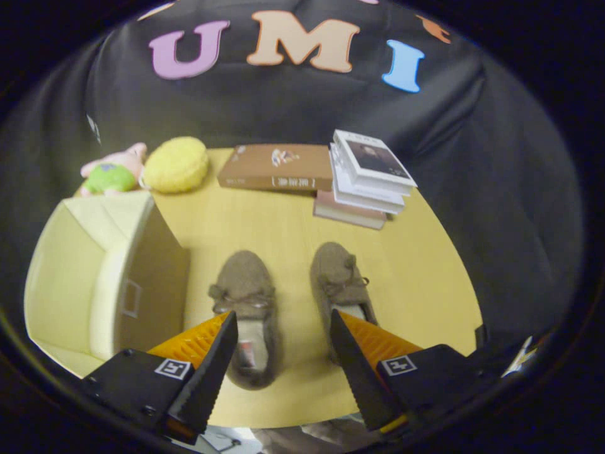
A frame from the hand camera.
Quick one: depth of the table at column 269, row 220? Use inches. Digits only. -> 16.4
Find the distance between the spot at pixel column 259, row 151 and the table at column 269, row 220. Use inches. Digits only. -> 9.5
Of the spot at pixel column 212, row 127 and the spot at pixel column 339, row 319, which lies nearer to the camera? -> spot at pixel column 339, row 319
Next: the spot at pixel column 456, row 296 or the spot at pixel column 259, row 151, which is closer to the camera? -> spot at pixel column 456, row 296
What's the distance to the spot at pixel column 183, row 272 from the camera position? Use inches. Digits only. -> 11.4
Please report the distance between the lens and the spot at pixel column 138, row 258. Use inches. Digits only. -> 6.5
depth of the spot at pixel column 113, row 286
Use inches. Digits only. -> 4.6
